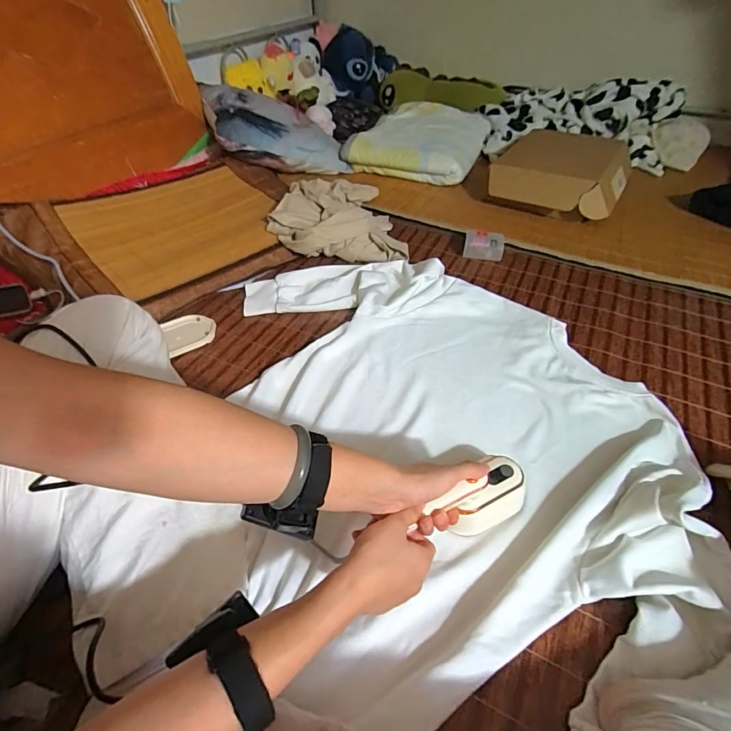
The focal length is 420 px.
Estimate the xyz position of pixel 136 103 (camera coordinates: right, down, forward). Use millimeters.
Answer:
(-551, -630, 1000)

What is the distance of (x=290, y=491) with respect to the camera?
1.106ft

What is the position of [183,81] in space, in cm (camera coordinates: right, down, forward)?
(-47.6, -74.4, 109.0)

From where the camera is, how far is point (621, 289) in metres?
0.82

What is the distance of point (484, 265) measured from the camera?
872mm

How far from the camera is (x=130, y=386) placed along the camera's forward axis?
274 millimetres

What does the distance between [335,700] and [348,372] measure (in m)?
0.42

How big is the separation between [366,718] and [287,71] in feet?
5.44

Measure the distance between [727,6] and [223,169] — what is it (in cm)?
136.3

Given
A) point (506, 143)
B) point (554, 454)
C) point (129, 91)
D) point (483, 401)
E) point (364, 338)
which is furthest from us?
point (506, 143)

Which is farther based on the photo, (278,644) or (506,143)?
(506,143)

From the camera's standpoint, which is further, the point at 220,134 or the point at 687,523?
the point at 220,134

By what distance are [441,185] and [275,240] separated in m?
0.48

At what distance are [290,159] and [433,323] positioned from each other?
24.36 inches

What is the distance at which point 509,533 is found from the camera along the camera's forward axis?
0.50m

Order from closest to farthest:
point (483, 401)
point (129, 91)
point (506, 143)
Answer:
1. point (483, 401)
2. point (129, 91)
3. point (506, 143)

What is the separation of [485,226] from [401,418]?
57.2cm

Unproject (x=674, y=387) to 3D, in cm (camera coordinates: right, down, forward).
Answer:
(48.6, 3.5, 65.4)

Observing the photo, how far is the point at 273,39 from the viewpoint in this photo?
55.49 inches

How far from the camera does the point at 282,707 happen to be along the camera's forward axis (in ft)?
1.17

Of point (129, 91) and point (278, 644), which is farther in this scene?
point (129, 91)

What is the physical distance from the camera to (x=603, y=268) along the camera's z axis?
0.84 metres

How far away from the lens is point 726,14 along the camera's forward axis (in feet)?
3.58
